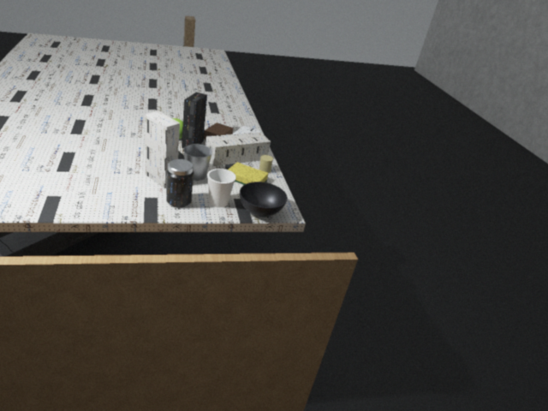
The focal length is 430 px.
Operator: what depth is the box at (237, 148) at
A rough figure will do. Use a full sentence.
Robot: The box at (237, 148) is at a depth of 1.3 m.
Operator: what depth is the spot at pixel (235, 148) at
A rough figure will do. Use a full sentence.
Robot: The spot at pixel (235, 148) is at a depth of 1.3 m.
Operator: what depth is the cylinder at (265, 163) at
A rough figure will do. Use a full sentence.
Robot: The cylinder at (265, 163) is at a depth of 1.3 m.
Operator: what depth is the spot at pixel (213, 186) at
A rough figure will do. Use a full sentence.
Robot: The spot at pixel (213, 186) is at a depth of 1.1 m.
